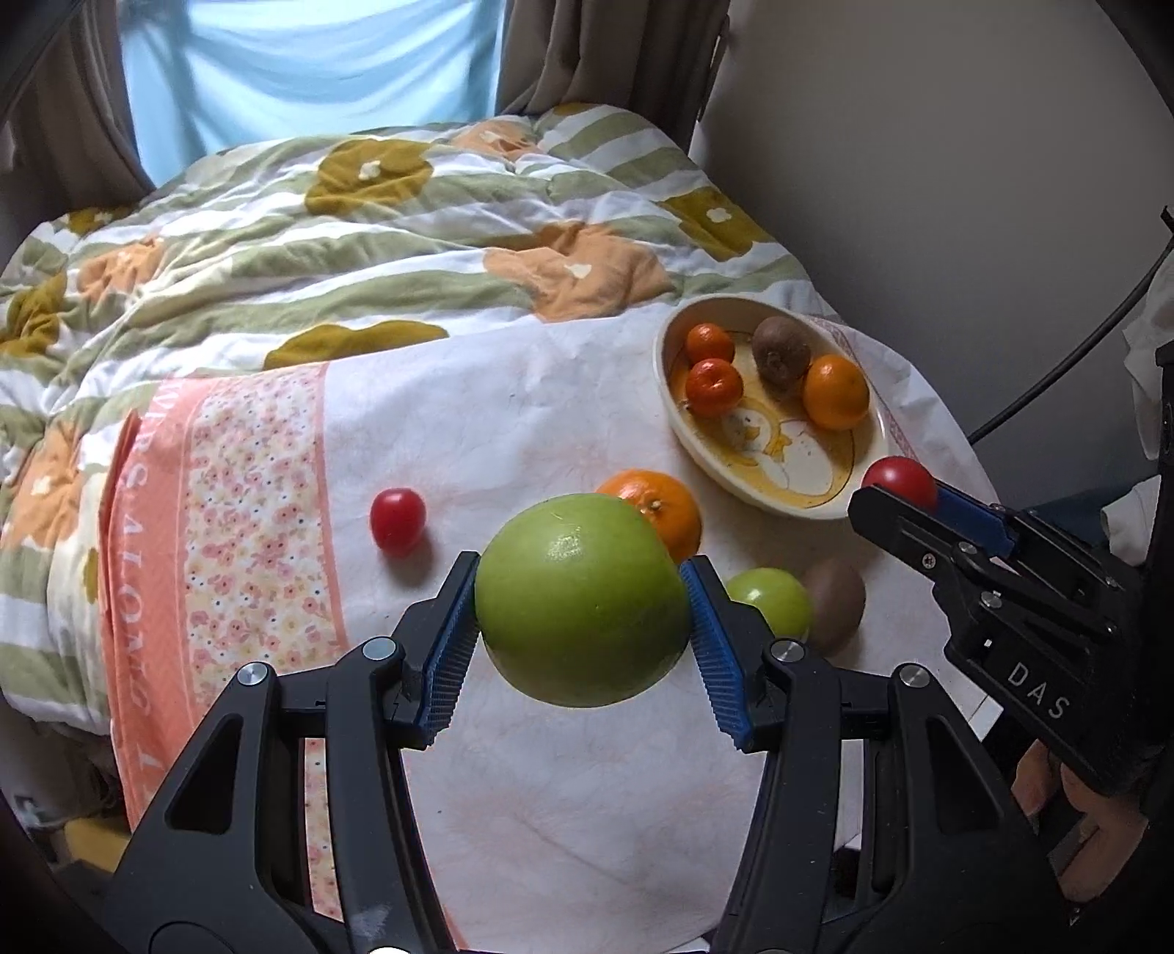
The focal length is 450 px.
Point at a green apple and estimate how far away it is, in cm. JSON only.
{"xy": [580, 601], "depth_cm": 8.5}
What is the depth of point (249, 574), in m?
0.194
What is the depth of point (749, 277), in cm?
70.6
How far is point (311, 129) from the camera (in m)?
0.875
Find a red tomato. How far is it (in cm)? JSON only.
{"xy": [397, 511], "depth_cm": 21.2}
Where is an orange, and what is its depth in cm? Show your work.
Position in the image: (658, 494)
Edges: (622, 472), (699, 541)
Size in the image = √((699 − 622)² + (541 − 472)²) = 103 px
Real size ≈ 5.2 cm
Distance from the camera = focal length × real size / size in the image = 450 × 5.2 / 103 = 22.7 cm
